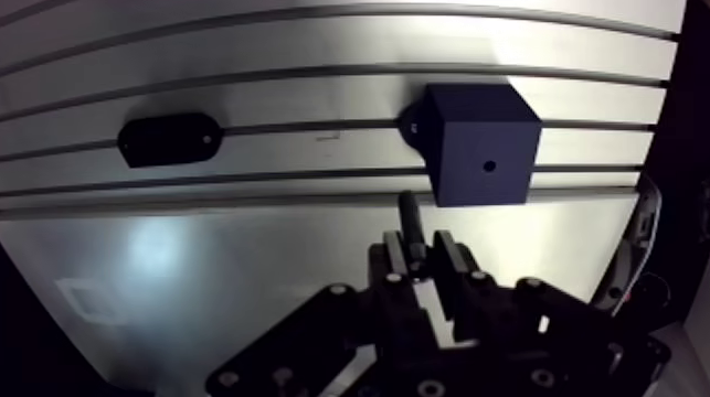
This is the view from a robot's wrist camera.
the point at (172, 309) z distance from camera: 49.7 centimeters.
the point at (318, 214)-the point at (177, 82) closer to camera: The point at (177, 82).
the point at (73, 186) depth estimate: 39.3 centimeters.
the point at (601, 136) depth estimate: 36.4 centimeters.
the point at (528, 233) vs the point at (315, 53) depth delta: 10.9 centimeters.
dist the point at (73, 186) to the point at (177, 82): 18.9 centimeters.
